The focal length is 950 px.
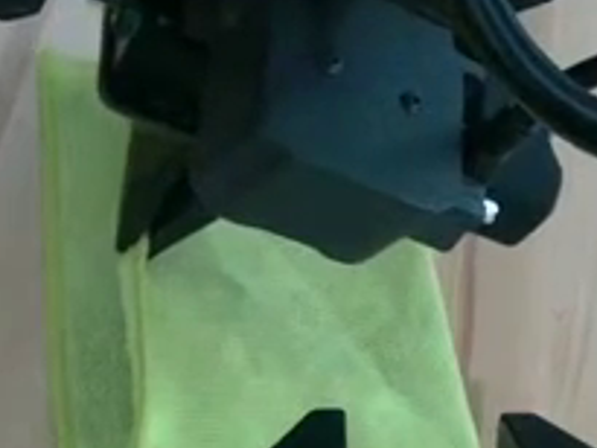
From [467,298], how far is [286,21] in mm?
204

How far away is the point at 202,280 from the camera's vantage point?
1.147 feet

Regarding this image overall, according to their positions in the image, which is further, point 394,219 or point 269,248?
point 269,248

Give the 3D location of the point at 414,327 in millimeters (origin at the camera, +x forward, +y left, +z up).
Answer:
(362, -45, -40)

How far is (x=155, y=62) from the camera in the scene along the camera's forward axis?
236mm

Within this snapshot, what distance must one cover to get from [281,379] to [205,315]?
0.036 meters

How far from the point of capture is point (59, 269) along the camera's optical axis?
339 millimetres

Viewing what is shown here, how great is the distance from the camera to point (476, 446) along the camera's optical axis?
13.56 inches

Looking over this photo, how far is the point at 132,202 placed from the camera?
290 mm

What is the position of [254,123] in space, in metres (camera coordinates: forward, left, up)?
(0.187, 0.008, 0.019)

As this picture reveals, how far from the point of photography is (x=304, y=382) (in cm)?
34.1

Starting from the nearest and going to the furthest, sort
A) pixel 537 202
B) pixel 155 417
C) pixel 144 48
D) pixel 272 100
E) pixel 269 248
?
1. pixel 272 100
2. pixel 144 48
3. pixel 537 202
4. pixel 155 417
5. pixel 269 248

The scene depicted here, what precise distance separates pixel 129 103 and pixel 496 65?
0.123m

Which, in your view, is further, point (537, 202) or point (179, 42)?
point (537, 202)

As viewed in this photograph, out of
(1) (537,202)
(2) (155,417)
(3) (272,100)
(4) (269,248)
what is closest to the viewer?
(3) (272,100)

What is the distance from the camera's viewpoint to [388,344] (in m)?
0.356

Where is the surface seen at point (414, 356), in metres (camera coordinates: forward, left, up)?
(0.357, -0.045, -0.050)

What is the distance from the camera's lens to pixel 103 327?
1.092ft

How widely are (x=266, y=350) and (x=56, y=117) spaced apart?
11.9 centimetres

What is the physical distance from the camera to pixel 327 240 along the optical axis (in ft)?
0.683

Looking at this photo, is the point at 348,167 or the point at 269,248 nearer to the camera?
the point at 348,167

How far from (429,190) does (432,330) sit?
17.8 centimetres

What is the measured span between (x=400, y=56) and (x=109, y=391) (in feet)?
0.572
